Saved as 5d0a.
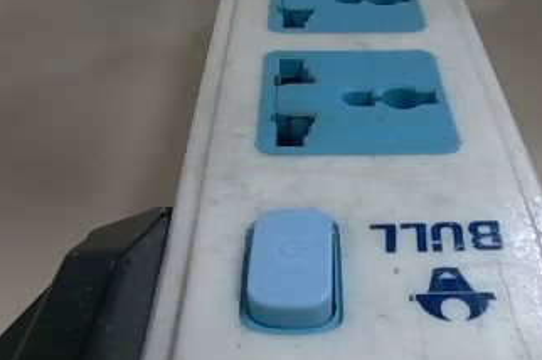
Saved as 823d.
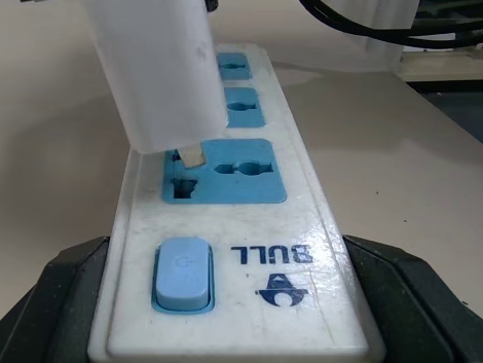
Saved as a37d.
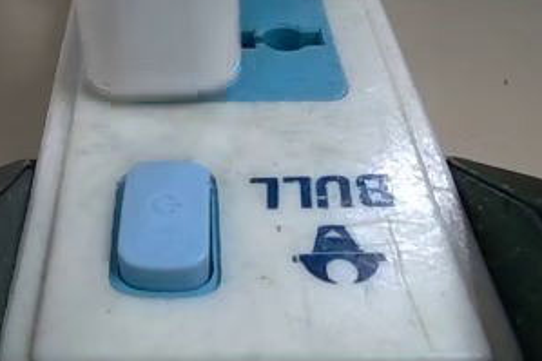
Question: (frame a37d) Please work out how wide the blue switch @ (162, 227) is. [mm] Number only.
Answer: 12

